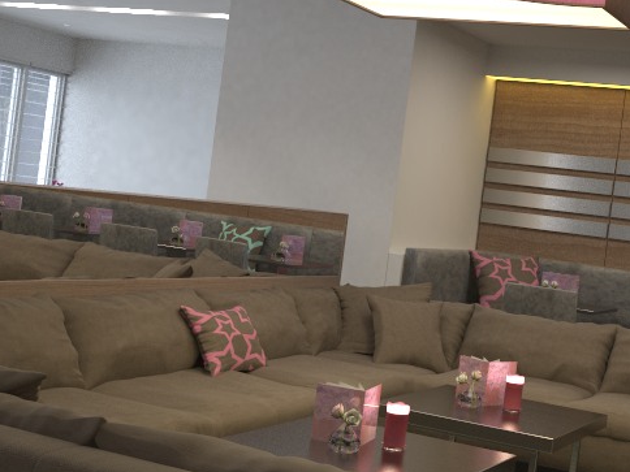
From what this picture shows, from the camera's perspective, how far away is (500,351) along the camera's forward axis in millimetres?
5102

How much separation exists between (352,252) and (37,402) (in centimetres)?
433

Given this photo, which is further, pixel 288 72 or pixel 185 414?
pixel 288 72

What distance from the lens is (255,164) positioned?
22.5 feet

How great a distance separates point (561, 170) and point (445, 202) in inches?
32.9

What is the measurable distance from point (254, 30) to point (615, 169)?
7.83 feet

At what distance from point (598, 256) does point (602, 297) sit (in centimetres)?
32

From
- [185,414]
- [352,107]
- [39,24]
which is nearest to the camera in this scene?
[185,414]

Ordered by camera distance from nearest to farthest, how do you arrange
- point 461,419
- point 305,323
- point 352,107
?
point 461,419
point 305,323
point 352,107

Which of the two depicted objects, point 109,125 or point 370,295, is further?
point 109,125

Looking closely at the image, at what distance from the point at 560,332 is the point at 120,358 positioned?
206 centimetres

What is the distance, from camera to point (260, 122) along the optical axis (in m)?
6.86

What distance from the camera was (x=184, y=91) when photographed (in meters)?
12.7

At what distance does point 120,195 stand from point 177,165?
27.6 feet

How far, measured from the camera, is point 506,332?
16.9ft

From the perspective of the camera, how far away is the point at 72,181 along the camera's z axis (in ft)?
44.2

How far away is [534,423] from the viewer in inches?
153

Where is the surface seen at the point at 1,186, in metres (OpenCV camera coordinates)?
(-1.01, -0.16, 3.89)

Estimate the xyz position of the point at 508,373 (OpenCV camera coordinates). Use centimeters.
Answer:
(71, 51, 418)

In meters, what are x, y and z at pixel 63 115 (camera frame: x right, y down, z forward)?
(-2.86, -1.39, 13.56)

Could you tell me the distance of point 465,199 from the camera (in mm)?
7282

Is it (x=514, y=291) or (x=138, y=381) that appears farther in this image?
(x=514, y=291)

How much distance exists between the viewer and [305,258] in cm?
563
